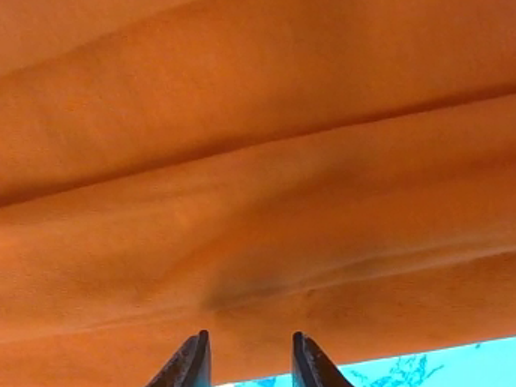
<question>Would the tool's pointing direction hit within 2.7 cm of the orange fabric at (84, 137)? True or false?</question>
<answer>false</answer>
